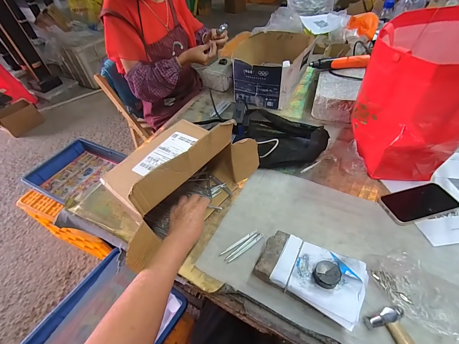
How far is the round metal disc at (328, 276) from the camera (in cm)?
38.7
